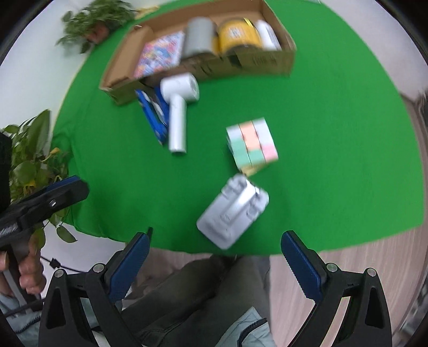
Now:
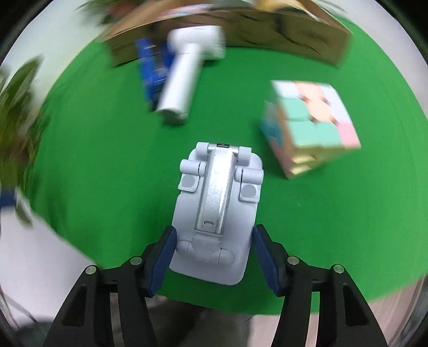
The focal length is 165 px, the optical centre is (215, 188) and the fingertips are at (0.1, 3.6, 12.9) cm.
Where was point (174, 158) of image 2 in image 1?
[187, 177]
